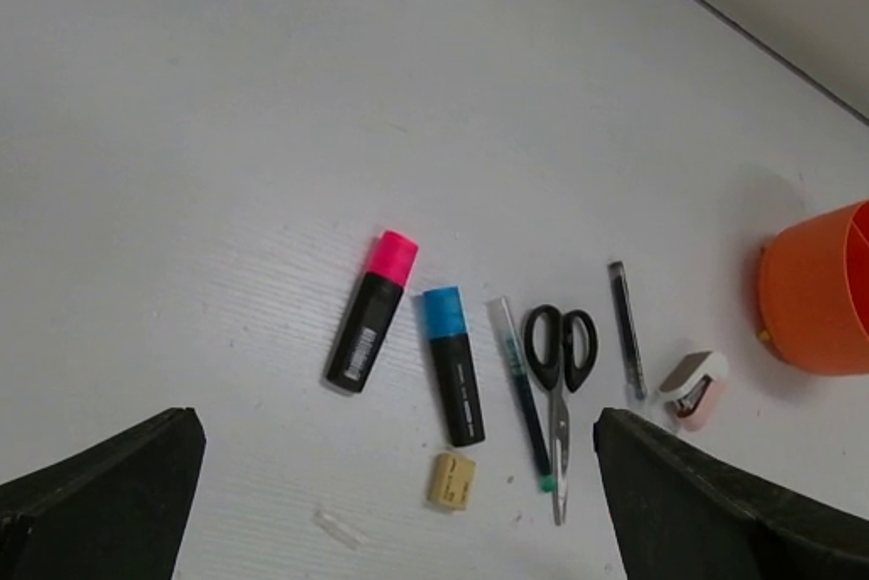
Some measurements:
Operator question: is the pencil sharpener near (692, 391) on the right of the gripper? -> yes
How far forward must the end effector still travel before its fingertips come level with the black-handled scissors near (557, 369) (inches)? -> 8.2 in
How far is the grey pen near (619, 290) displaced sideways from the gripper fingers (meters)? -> 0.162 m to the right
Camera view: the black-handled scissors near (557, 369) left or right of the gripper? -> right
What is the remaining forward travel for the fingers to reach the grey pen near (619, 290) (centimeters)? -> 28.4 cm
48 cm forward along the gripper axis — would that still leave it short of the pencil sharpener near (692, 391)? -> no
